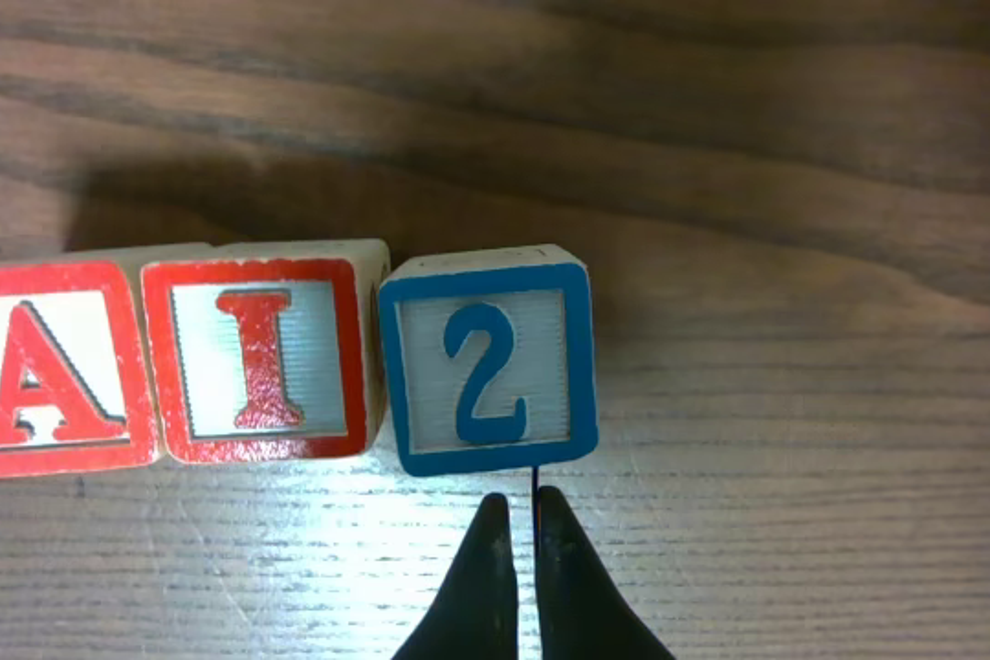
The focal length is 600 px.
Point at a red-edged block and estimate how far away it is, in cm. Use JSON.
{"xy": [261, 310], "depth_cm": 8.2}
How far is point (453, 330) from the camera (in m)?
0.08
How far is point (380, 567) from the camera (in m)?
0.12
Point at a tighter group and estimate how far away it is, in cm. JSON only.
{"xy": [118, 356], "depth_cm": 8.2}
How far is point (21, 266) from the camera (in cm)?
7.9
